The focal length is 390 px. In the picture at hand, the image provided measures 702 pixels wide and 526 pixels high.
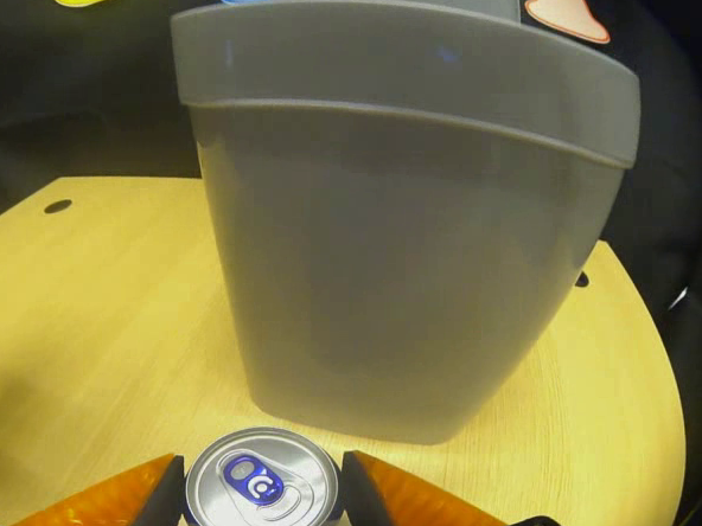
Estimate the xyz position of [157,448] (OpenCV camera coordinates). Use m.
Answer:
(-0.129, 0.146, 0.209)

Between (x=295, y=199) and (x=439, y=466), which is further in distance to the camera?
(x=439, y=466)

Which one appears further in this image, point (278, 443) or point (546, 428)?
point (546, 428)

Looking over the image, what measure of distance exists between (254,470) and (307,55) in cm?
15.5

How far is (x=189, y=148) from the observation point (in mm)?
539

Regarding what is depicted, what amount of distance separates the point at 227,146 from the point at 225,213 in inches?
1.32

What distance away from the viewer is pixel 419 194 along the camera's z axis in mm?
123

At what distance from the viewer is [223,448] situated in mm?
119

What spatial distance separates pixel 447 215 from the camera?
0.13 m

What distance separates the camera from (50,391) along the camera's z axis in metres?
0.22

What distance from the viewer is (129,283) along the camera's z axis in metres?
0.34

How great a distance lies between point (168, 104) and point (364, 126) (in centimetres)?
51.9

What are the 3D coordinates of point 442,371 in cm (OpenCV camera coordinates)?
(4.9, 6.1, 18.5)

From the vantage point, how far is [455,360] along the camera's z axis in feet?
0.58

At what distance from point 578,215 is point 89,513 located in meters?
0.20

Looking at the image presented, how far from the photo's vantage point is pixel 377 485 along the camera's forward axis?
0.383 feet

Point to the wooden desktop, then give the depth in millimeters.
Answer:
(24, 340), 257 millimeters

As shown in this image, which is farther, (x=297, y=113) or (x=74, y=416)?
(x=74, y=416)

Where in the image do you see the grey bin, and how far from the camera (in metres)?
(397,256), 0.141 metres
